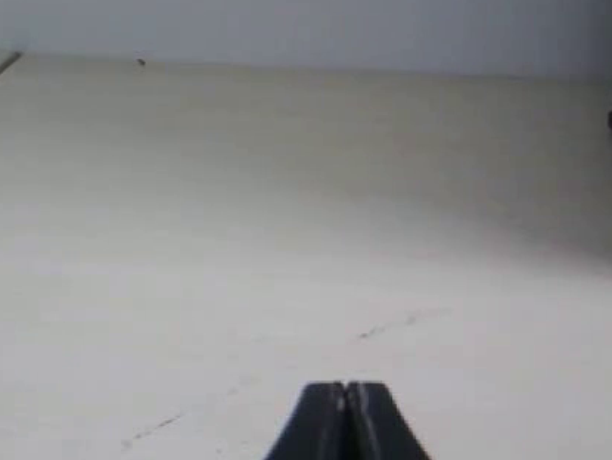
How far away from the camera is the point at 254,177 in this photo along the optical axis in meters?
0.523

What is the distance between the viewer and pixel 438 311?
15.60 inches

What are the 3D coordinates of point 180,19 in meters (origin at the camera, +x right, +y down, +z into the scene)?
(-0.115, -0.193, 0.682)

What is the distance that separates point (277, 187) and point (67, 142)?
0.589ft

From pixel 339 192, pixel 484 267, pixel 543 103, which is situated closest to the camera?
pixel 484 267

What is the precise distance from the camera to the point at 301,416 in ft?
0.332

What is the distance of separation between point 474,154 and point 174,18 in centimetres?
31.4

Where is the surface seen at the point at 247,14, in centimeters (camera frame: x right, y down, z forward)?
(-5.3, -19.6, 66.8)

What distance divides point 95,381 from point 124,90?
0.352m

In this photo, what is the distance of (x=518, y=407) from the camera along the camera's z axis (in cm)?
33.9

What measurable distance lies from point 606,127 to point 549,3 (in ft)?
0.409

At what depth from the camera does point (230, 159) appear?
21.41 inches

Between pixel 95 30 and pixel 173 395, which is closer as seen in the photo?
pixel 173 395

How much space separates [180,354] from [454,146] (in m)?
0.283

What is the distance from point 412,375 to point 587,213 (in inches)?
7.69

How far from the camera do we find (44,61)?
70.8cm

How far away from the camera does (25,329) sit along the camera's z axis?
39.5 cm

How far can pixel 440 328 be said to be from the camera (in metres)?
0.386

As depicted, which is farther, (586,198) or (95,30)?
(95,30)

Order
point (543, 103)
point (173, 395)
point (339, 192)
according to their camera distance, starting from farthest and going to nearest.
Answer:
point (543, 103) → point (339, 192) → point (173, 395)

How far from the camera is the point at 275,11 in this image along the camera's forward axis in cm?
66.2

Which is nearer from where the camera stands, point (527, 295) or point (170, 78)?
point (527, 295)

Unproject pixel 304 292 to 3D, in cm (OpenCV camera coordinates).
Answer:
(-0.1, 3.6, 41.4)
